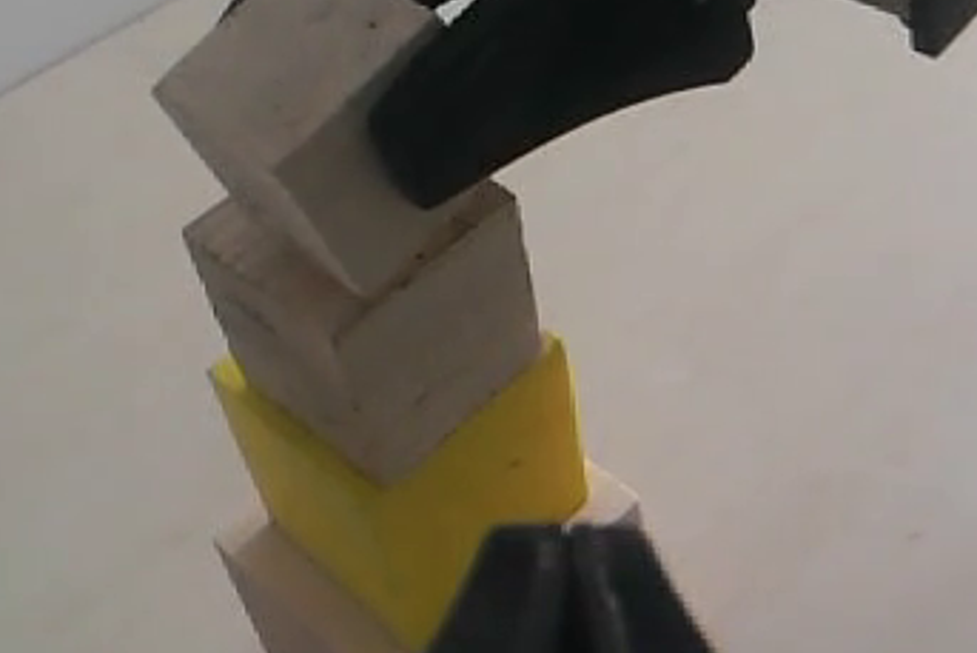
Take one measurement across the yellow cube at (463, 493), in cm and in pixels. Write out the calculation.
Actual size ≈ 8.1 cm
Endpoints: (265, 506), (586, 486)
Size in the image = sqrt((586 - 265)^2 + (506 - 486)^2) = 322 px
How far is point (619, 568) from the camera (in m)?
0.106
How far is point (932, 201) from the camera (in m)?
0.550
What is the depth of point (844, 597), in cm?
42.6
